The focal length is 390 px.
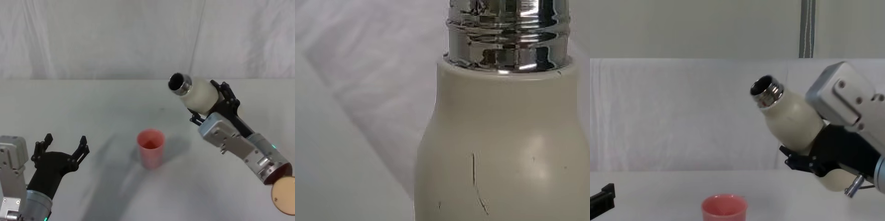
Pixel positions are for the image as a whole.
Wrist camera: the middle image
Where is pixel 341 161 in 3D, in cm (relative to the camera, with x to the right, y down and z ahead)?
(-11.9, 6.1, 48.7)

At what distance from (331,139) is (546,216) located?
41.6cm

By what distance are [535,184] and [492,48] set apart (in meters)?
0.046

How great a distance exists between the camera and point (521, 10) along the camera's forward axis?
0.115m

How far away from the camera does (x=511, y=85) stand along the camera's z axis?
11.9 centimetres

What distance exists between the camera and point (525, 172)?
123mm

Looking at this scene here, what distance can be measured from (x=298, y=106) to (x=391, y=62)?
6.99 inches

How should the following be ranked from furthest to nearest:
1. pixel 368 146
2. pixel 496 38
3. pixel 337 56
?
pixel 337 56
pixel 368 146
pixel 496 38

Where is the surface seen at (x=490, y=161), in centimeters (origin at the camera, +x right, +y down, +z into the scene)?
(1.5, 1.6, 12.5)

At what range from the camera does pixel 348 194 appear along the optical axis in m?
0.447

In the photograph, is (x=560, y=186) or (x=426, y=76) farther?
(x=426, y=76)

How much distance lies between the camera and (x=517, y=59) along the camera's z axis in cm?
11.8

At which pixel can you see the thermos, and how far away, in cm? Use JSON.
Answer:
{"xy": [501, 203], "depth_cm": 12.5}

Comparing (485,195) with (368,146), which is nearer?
(485,195)

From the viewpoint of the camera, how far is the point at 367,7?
65.3cm

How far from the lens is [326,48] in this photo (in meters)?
0.677

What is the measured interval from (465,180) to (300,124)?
0.389 metres

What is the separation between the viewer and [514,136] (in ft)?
0.403
